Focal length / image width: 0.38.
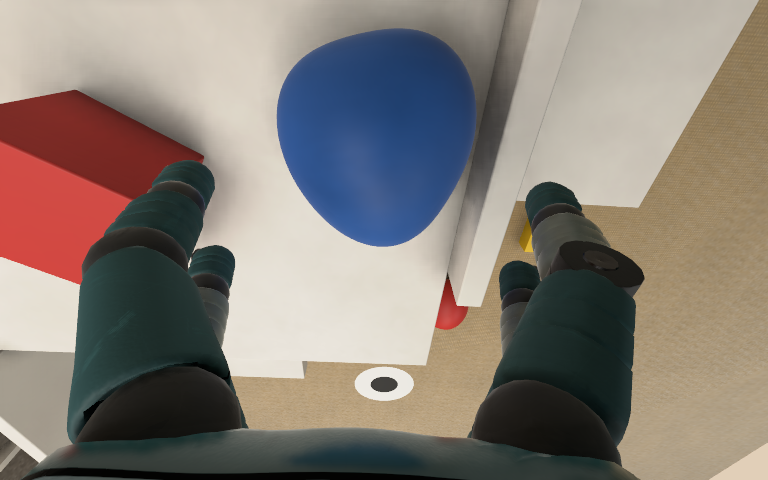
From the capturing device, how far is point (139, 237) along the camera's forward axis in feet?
0.225

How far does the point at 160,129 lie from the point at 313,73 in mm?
181

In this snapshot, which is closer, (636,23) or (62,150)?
(62,150)

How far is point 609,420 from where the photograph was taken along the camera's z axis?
44 millimetres

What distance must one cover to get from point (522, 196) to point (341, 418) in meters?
1.459

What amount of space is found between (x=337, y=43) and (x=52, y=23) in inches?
8.64

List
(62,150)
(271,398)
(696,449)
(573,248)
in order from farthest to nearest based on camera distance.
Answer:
(696,449)
(271,398)
(62,150)
(573,248)

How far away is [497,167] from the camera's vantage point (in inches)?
8.98

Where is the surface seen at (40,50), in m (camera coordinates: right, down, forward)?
(-0.252, -0.139, 0.230)

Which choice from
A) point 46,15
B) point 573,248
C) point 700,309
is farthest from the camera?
point 700,309

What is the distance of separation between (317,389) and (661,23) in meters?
1.515

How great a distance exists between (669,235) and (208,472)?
126.7 cm

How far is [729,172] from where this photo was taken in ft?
2.730

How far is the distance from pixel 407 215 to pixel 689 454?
8.658 feet

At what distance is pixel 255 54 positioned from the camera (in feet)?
0.759

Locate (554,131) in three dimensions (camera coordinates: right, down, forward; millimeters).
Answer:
(249, -158, 457)

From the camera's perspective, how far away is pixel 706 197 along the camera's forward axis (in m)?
0.873

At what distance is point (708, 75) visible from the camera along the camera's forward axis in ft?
1.366

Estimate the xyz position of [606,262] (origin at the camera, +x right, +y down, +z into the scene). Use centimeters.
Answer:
(5.1, 0.5, 7.1)

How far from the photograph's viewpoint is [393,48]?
0.510ft

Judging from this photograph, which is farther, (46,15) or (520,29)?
(46,15)

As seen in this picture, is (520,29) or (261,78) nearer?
(520,29)

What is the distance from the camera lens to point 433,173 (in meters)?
0.164
